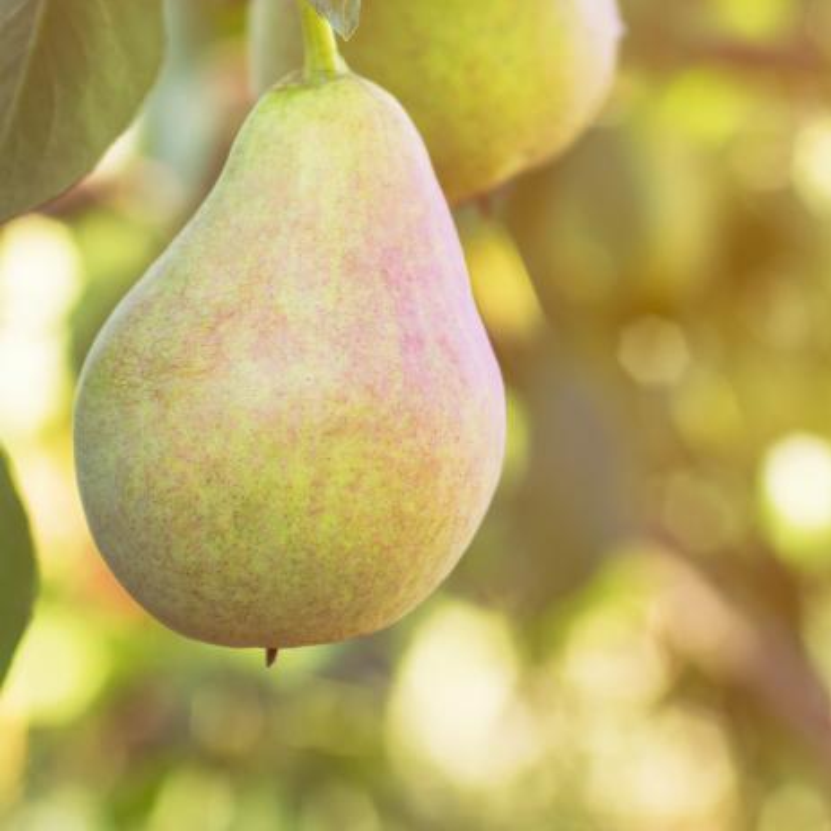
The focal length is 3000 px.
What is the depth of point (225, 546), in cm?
48.3
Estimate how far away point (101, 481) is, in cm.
49.1
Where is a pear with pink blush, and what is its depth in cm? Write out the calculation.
Position in the image: (297, 390)
Endpoints: (243, 643), (361, 83)
Span in the image = √((361 - 243)² + (643 - 83)²) = 572 px
True span ≈ 9.4 cm
Distance from the camera = focal length · true span / span in the image = 3000 · 9.4 / 572 = 49.3 cm
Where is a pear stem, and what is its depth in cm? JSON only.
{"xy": [309, 18], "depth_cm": 52.2}
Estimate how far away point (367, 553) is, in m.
0.487
